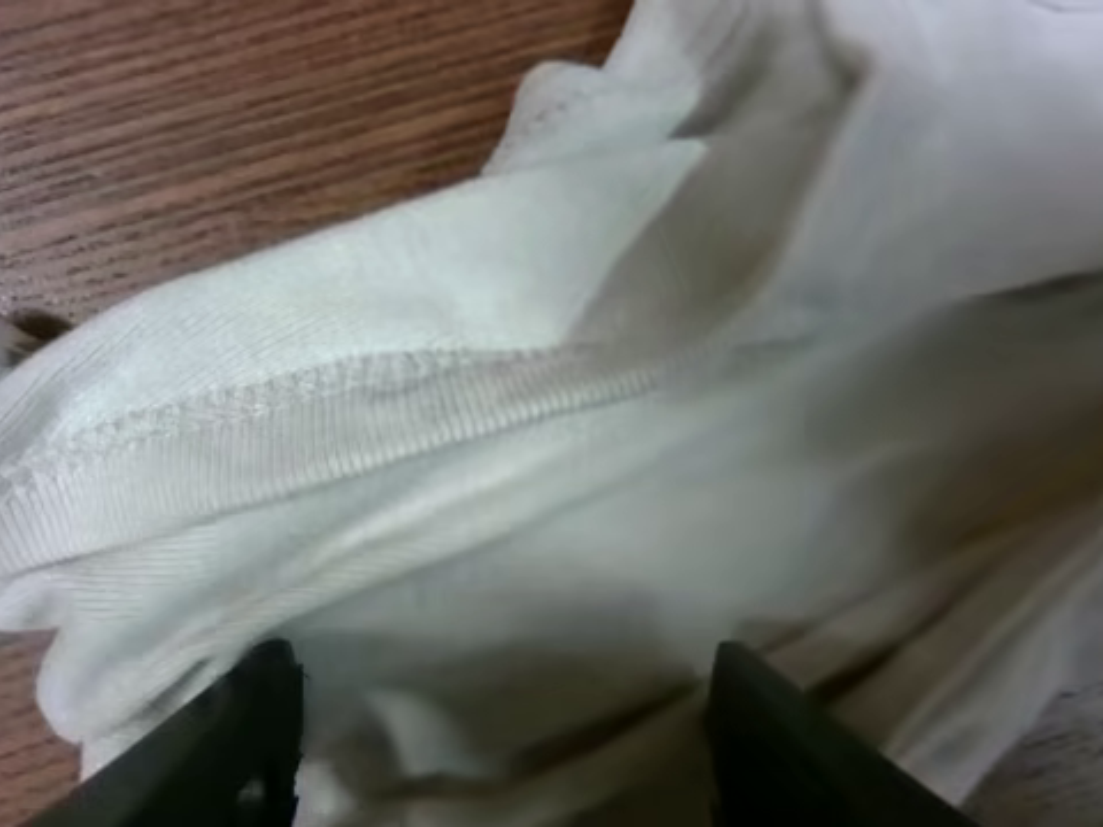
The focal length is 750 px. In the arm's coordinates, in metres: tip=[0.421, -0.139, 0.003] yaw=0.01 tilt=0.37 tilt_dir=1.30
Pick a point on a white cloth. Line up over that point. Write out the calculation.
White cloth: pixel (635, 410)
Spot straight below the gripper: (496, 644)
Gap right in the image ≈ 0.019 m
Gap up in the image ≈ 0.034 m
Image right, in the arm's axes = (cos(yaw), sin(yaw)) = (cos(0.01), sin(0.01)) = (1.000, 0.010)
Image up, in the arm's axes = (-sin(yaw), cos(yaw)) = (-0.010, 1.000)
Move = gap right × image right + gap up × image up = 0.019 × (1.000, 0.010) + 0.034 × (-0.010, 1.000) = (0.019, 0.034) m
Target = tip + move = (0.421, -0.139) + (0.019, 0.034) = (0.440, -0.105) m
Length of the move = √(0.019² + 0.034²) = 0.039 m
Lined up to begin with (within 0.02 m)? 0.039 ≥ 0.02, so no
